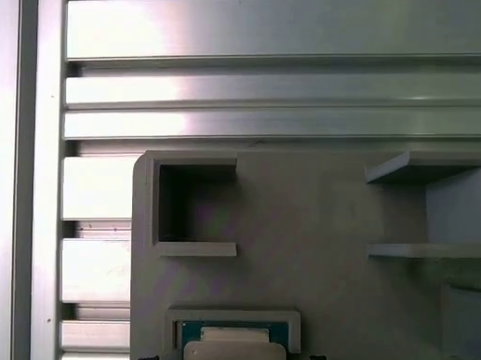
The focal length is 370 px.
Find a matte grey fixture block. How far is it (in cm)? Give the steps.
Position in the image: (463, 216)
Opposite edges: (435, 153), (435, 257)
Apparent size = 257 - 153 = 104 px
True size: about 3.7 cm
Depth = focal length * true size / apparent size = 370 * 3.7 / 104 = 13.2 cm
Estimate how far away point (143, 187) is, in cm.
17.3
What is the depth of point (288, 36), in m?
0.180
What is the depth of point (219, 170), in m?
0.146
